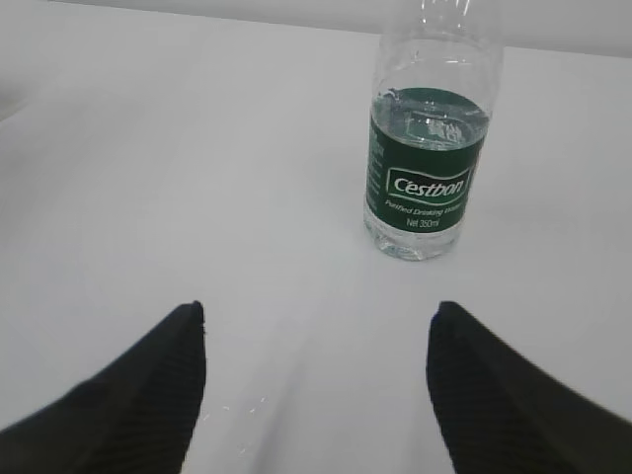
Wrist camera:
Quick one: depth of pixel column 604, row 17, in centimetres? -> 47.2
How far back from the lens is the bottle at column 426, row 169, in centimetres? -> 23.2
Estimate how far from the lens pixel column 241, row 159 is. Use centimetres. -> 36.3
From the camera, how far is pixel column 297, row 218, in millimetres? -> 312
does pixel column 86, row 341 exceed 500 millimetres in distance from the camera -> No.
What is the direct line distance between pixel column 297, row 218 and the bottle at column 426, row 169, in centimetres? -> 10.6
